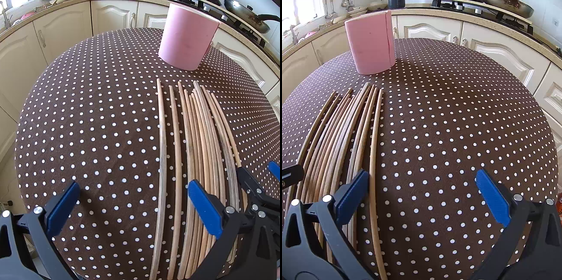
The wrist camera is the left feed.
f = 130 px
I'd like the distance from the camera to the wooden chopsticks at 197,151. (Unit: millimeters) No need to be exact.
Around 139 millimetres
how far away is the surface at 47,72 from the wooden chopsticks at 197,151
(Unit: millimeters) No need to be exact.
Around 263 millimetres
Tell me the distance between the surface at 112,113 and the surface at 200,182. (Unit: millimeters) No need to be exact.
Around 123 millimetres
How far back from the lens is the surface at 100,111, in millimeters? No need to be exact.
Around 147 millimetres
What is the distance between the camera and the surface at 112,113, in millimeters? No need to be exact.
Around 148 millimetres
